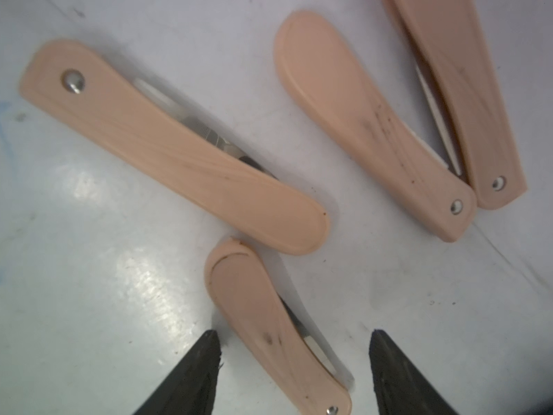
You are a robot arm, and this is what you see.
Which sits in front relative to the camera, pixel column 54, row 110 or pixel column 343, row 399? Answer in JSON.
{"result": "pixel column 54, row 110"}
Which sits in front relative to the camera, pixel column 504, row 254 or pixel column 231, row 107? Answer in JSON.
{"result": "pixel column 231, row 107"}
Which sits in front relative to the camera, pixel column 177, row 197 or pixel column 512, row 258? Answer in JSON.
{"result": "pixel column 177, row 197"}
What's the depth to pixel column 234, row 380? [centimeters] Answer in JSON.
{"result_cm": 10.4}
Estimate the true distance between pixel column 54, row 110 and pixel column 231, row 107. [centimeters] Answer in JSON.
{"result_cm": 4.9}
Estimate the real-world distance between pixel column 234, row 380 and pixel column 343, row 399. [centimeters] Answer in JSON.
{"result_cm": 5.0}
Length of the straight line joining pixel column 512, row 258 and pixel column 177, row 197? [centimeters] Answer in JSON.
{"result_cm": 15.1}
